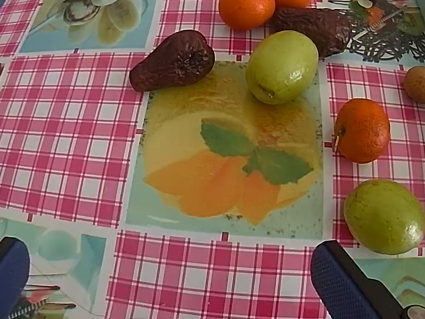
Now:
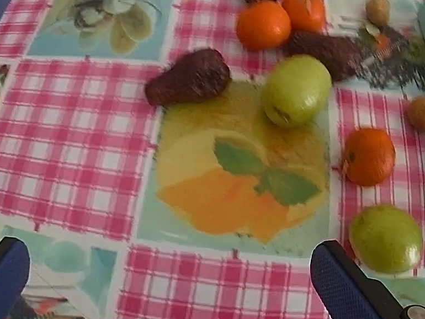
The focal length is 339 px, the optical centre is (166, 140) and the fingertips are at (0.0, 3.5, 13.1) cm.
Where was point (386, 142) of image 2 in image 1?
[379, 113]
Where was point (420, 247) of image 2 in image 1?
[423, 224]
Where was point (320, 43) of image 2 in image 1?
[305, 17]
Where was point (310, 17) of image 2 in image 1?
out of view
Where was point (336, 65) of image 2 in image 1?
[323, 38]
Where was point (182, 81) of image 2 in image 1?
[164, 65]
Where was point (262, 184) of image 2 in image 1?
[251, 164]
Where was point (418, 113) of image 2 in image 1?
[414, 84]
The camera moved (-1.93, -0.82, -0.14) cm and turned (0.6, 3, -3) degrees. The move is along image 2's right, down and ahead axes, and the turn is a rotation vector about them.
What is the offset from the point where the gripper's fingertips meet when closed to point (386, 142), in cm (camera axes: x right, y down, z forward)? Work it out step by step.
Match in image 1: (379, 113)
Lens distortion: too large to triangulate
Estimated depth ≈ 16.8 cm
Right of the camera ≈ 12.8 cm
Down from the camera ≈ 0.1 cm
Offset = (right, down, depth) - fingertips = (12.8, 0.1, 16.8) - (0.0, 3.5, 13.1) = (12.8, -3.4, 3.7) cm
Between the fingers? no
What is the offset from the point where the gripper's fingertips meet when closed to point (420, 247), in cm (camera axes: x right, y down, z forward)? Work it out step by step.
Match in image 1: (423, 224)
Lens distortion: too large to triangulate
Estimated depth ≈ 14.5 cm
Right of the camera ≈ 14.3 cm
Down from the camera ≈ 6.0 cm
Offset = (right, down, depth) - fingertips = (14.3, 6.0, 14.5) - (0.0, 3.5, 13.1) = (14.3, 2.5, 1.4) cm
Between the fingers? no
